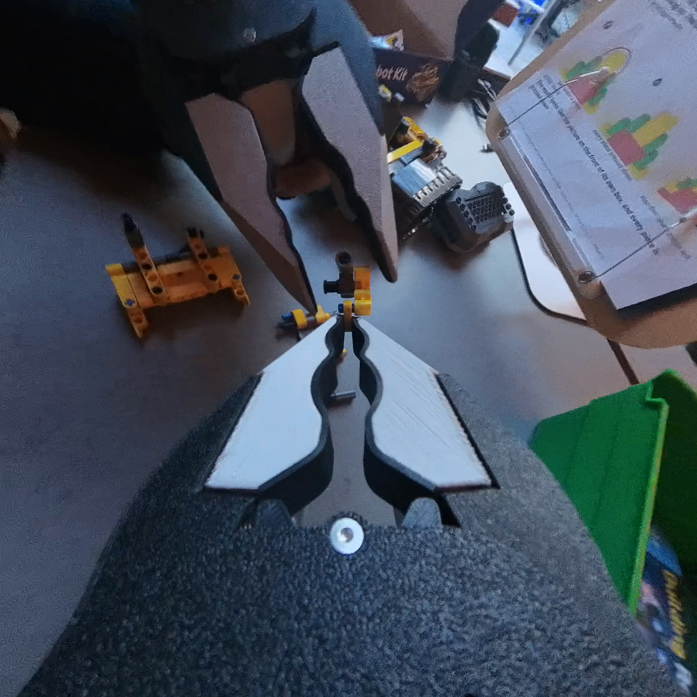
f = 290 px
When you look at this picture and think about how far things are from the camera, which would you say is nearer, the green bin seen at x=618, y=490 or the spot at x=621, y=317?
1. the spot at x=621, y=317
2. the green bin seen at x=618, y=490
2. the green bin seen at x=618, y=490
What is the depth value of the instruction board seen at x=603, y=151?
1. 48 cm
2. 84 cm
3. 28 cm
3. 28 cm
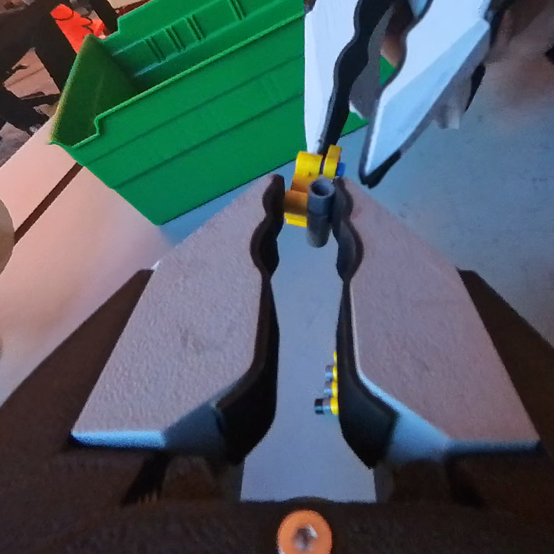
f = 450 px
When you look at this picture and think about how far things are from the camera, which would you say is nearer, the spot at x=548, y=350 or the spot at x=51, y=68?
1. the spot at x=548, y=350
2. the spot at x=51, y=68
1. the spot at x=548, y=350
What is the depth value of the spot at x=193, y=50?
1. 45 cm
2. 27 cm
1. 45 cm
